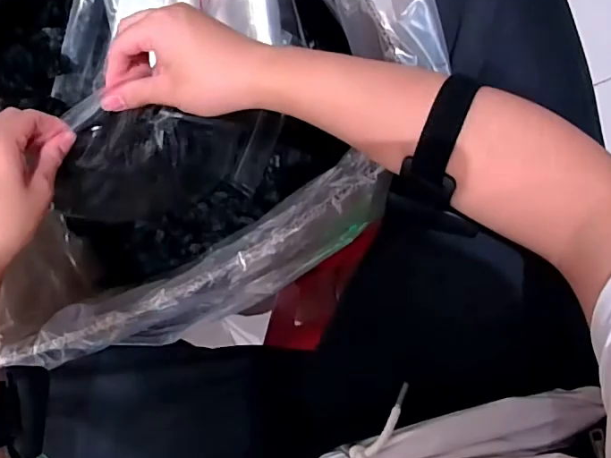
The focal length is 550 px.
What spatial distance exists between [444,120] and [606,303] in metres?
0.13

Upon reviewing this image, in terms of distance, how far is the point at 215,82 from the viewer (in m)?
0.35

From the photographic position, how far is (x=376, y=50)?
37.1 centimetres

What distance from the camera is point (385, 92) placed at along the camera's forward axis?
0.32 m

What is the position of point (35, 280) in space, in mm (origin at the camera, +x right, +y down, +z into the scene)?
(-307, 59, 573)

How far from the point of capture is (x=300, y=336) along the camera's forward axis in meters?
0.67

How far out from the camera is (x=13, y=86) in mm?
660

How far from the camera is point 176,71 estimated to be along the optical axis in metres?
0.35

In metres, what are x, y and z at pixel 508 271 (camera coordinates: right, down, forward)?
(0.150, 0.029, 0.382)

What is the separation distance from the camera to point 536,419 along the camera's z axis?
35.6cm

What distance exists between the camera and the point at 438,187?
32.7 cm

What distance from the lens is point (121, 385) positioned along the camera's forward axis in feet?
1.62

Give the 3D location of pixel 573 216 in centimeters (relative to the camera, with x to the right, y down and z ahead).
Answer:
(15.1, -0.8, 28.0)
